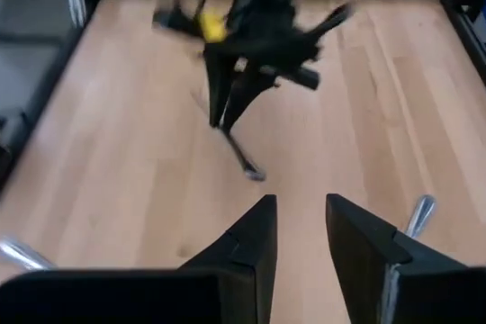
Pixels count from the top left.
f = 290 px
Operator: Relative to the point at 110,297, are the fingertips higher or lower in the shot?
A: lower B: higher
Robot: B
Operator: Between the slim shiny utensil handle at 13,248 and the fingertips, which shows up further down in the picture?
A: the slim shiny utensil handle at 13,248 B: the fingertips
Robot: A
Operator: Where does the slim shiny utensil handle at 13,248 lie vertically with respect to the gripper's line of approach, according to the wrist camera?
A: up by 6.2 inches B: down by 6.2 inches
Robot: B
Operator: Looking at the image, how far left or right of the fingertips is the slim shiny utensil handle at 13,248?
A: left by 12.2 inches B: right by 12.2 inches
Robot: A
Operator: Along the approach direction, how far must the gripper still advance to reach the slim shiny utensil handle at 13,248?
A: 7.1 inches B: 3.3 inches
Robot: A
